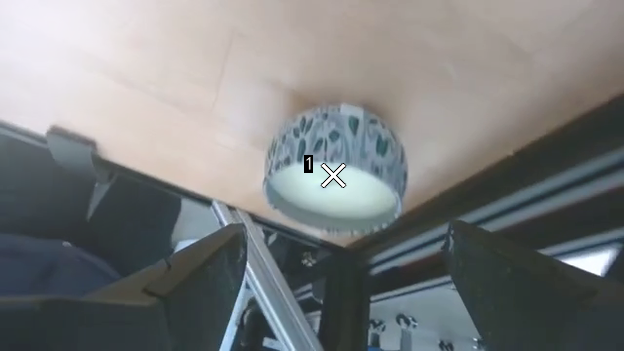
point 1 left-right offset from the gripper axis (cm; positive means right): -0.3
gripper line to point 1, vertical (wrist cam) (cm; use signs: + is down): -1.3
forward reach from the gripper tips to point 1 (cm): 2.0
